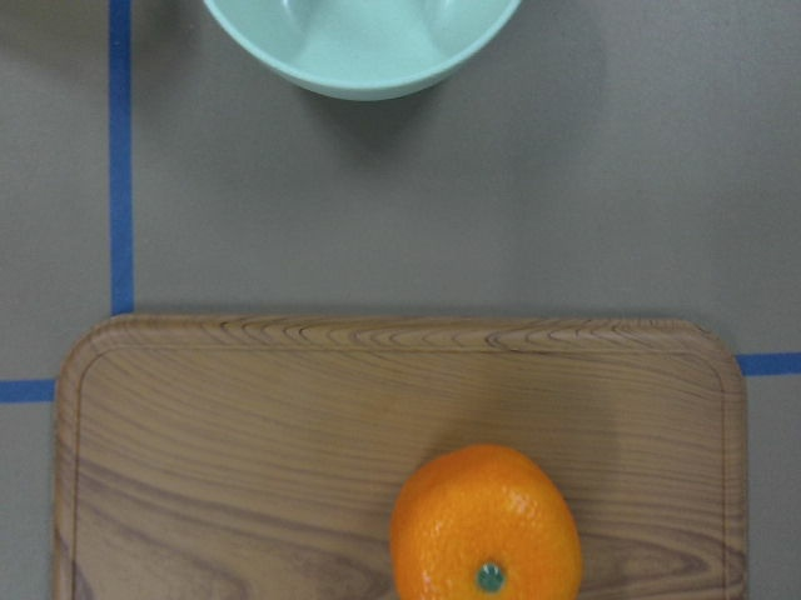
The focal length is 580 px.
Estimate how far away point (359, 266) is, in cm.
26.4
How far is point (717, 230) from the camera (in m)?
0.27
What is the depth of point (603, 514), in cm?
24.9
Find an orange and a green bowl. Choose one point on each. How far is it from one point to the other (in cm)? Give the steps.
Orange: at (482, 528), depth ≈ 19.9 cm
Green bowl: at (343, 49), depth ≈ 26.1 cm
Difference in the image plane ≈ 19.8 cm
Depth difference = 26.1 - 19.9 = 6.2 cm
Straight-line distance = sqrt(difference in the image plane^2 + depth difference^2) = sqrt(19.8^2 + 6.2^2) = 20.7 cm
